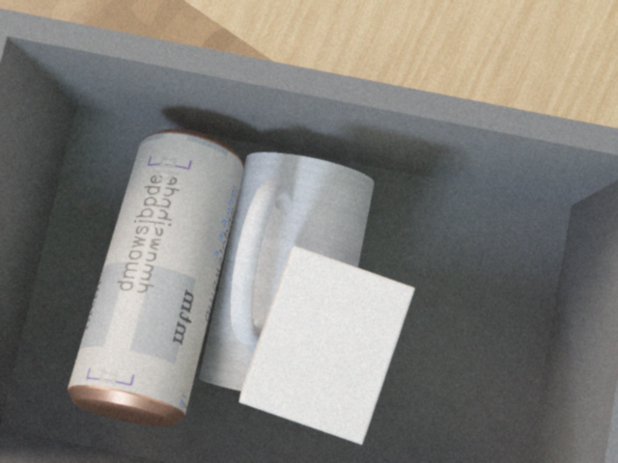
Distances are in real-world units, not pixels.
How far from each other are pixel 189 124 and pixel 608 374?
247mm

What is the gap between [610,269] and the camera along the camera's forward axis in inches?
15.99

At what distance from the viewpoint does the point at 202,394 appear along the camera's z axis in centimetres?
48.4

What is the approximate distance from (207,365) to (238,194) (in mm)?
85

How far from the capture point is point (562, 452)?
424 millimetres

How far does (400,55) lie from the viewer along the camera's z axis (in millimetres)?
512

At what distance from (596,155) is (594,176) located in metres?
0.037

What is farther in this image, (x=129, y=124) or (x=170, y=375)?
(x=129, y=124)

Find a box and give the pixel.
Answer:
(326, 344)

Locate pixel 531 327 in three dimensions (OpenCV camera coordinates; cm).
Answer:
(11.9, 5.2, 48.8)

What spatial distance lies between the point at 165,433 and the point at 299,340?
160 mm

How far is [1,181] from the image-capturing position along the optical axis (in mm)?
415

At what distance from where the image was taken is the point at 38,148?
1.491ft

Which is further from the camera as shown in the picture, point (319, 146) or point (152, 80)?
point (319, 146)

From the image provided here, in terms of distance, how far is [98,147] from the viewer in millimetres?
501

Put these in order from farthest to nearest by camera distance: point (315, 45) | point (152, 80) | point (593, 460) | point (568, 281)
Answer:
point (315, 45) → point (568, 281) → point (152, 80) → point (593, 460)

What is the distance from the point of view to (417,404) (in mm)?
483

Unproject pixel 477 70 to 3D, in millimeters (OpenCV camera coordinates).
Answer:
(95, -90, 511)
